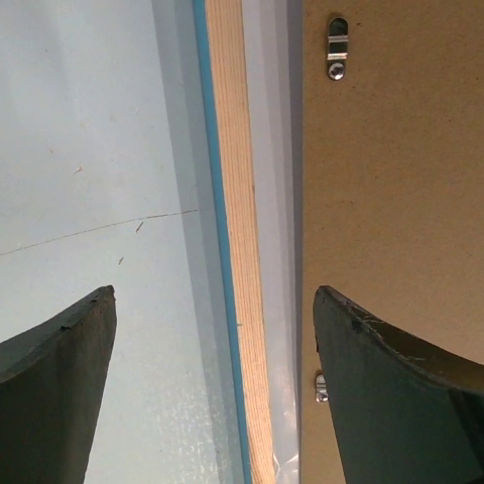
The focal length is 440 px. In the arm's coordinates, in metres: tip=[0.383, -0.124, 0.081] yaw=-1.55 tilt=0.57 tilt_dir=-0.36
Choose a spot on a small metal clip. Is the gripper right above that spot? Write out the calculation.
Small metal clip: pixel (338, 27)
Spot straight below the gripper: (182, 235)
Error right in the picture ≈ 0.066 m
Error up in the picture ≈ 0.092 m
Picture right, in the arm's axes = (cos(yaw), sin(yaw)) = (cos(-1.55), sin(-1.55)) = (0.021, -1.000)
Picture up, in the arm's axes = (-sin(yaw), cos(yaw)) = (1.000, 0.021)
Move = error right × picture right + error up × picture up = 0.066 × (0.021, -1.000) + 0.092 × (1.000, 0.021) = (0.093, -0.064) m
New position = tip + move = (0.383, -0.124) + (0.093, -0.064) = (0.476, -0.188) m
Length of the move = √(0.093² + (-0.064)²) = 0.113 m
Lined up (within 0.02 m)? 0.113 ≥ 0.02, so no
